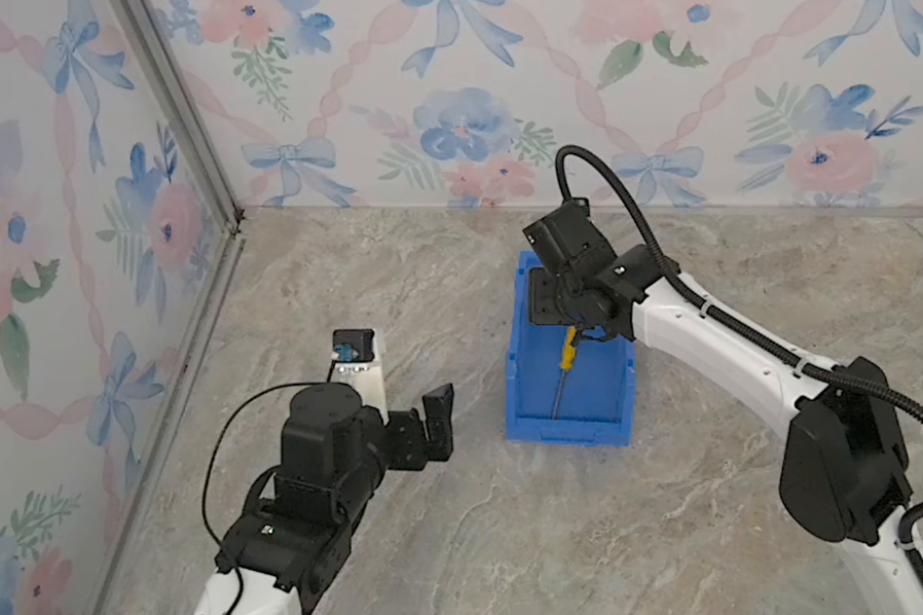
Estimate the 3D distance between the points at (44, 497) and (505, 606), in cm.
50.5
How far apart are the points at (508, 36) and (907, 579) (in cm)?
78.4
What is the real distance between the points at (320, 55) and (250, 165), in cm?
24.3
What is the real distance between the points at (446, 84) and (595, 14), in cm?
23.1
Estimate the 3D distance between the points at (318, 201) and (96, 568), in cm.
60.3
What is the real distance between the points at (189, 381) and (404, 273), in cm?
33.0
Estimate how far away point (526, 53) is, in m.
1.05
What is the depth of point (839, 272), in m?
1.15
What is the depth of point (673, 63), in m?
1.06
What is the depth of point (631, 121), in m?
1.13
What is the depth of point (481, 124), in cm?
113.4
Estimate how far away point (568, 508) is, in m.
0.92
